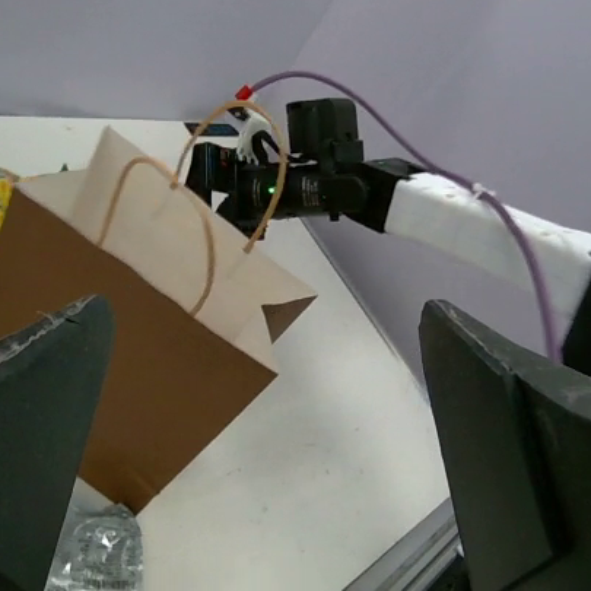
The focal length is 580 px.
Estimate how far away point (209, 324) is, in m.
0.370
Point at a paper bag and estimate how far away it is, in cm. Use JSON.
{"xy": [170, 263], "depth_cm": 38.5}
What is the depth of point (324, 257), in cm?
93.2
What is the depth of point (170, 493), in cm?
55.9
